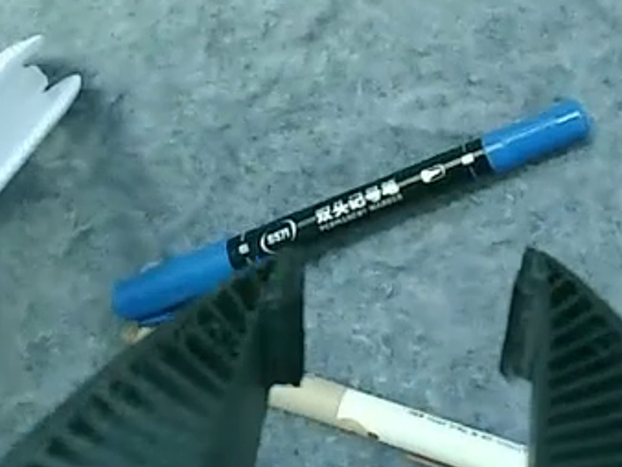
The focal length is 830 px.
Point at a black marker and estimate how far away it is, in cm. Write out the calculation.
Pixel: (354, 206)
Opposite edges: (114, 311), (585, 112)
Size in the image = √((585 − 114)² + (311 − 112)²) = 511 px
Actual size ≈ 14.1 cm
Distance = focal length × actual size / size in the image = 830 × 14.1 / 511 = 22.9 cm
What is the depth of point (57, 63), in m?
0.246
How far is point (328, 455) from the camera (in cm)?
23.2
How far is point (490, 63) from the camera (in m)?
0.213
